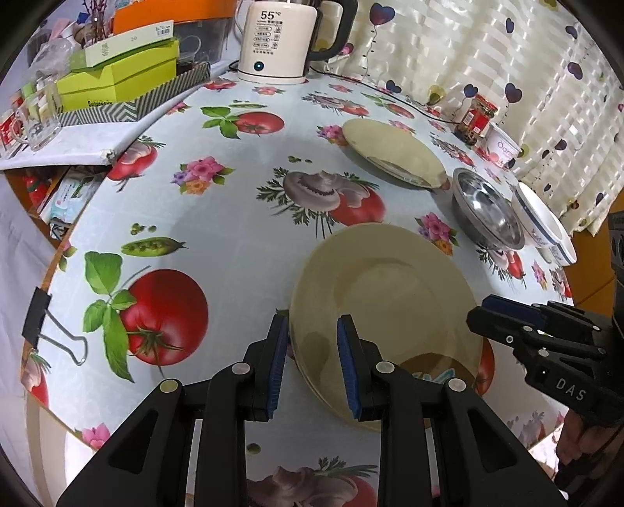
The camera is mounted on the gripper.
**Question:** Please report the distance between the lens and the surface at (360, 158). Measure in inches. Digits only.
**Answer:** 10.5

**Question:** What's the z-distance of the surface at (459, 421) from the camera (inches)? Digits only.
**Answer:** 1.8

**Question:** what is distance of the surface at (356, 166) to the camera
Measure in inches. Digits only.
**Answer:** 10.0

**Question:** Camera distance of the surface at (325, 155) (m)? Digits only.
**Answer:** 0.253

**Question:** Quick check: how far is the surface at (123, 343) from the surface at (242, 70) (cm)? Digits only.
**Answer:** 48.6

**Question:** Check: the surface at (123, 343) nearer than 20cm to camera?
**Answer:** yes

